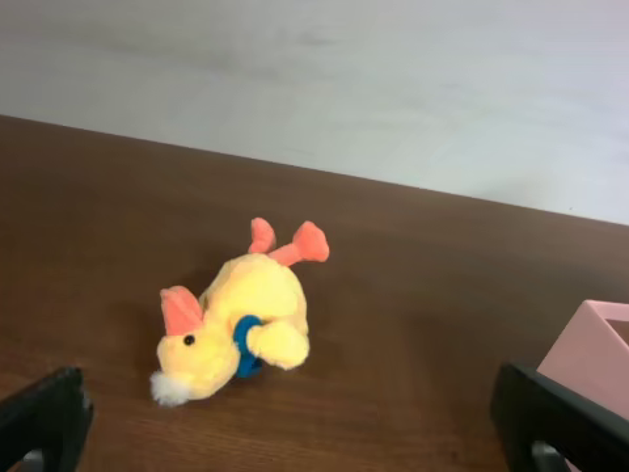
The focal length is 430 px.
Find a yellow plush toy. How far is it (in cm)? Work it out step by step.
Pixel: (236, 328)
Opposite edges: (162, 304), (306, 321)
Size in pixels = √((306 − 162)² + (321 − 304)²) = 145 px
Physical size ≈ 9.5 cm
Depth = focal length × physical size / size in pixels = 430 × 9.5 / 145 = 28.2 cm
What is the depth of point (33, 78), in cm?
58.4
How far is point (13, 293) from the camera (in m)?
0.323
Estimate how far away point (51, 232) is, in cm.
39.4
